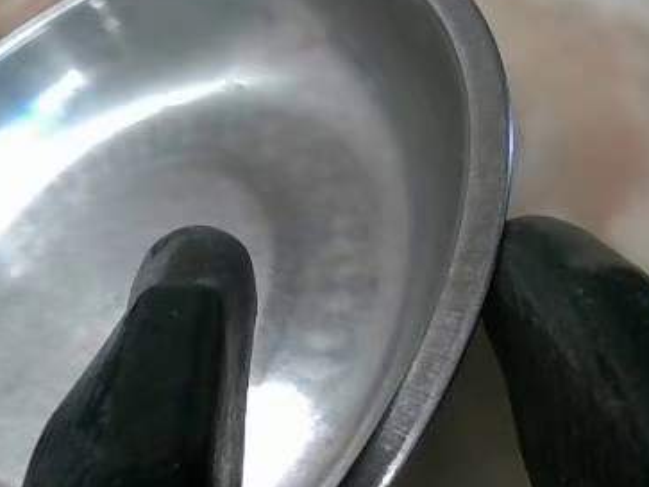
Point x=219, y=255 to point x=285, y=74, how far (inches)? 4.0 in
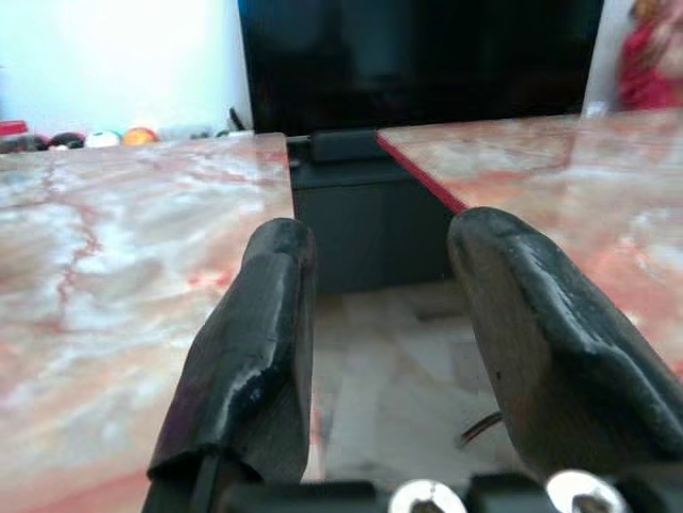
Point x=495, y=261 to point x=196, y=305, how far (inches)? 9.6 in
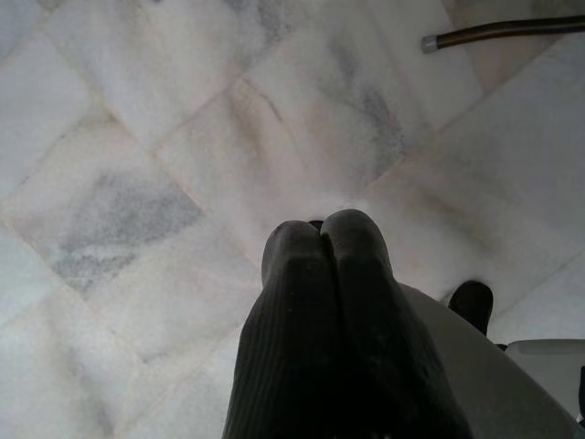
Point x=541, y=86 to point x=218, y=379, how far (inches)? 29.3 in
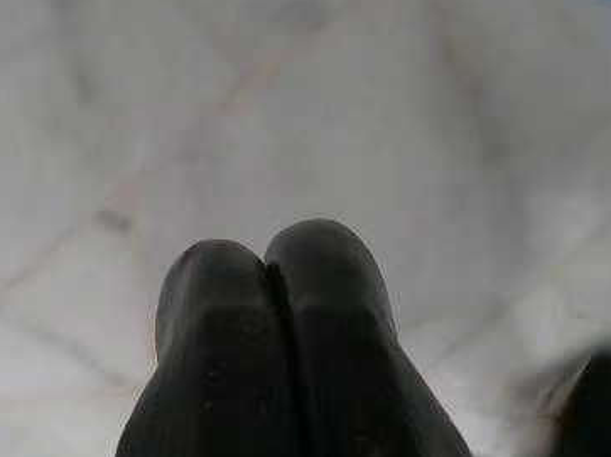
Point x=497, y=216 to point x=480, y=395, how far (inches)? 6.5 in
